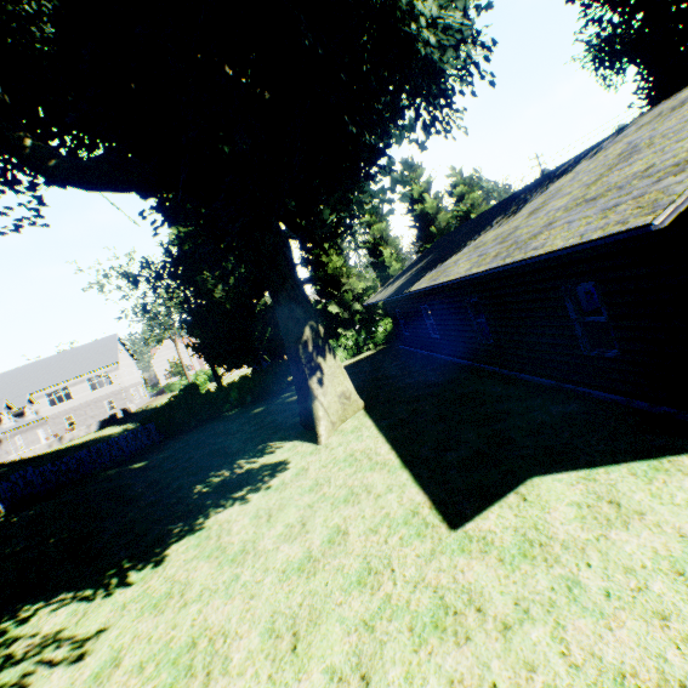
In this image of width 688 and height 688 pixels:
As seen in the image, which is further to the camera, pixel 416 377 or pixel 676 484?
pixel 416 377

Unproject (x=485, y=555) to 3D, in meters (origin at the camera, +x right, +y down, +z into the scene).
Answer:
(2.00, 2.95, 5.51)

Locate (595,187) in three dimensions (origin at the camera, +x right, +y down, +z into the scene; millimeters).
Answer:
(4965, -3095, 7415)

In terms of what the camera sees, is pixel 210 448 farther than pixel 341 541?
Yes

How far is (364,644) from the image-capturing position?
16.1 ft

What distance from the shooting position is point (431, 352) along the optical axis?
1943 cm

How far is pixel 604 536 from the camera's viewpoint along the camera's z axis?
4997mm

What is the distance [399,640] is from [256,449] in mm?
11317

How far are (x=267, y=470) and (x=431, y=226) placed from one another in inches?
1093

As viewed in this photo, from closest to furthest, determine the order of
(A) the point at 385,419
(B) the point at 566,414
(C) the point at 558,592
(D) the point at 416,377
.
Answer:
(C) the point at 558,592 < (B) the point at 566,414 < (A) the point at 385,419 < (D) the point at 416,377

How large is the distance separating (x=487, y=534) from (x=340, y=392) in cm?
890

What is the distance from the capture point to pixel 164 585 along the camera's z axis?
8181mm

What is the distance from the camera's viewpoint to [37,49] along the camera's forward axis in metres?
9.61

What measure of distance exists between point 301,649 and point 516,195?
52.0 feet

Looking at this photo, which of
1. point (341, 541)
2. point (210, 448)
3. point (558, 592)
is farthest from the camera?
point (210, 448)

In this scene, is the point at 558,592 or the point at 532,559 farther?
the point at 532,559

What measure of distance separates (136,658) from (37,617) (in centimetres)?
457

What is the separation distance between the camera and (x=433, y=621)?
4.83 meters

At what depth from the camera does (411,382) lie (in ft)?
52.7

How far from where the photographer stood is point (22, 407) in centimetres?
4811

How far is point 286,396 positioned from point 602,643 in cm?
2156

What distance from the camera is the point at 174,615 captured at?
7053 millimetres

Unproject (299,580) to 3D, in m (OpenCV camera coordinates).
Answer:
(-0.73, 3.91, 6.61)
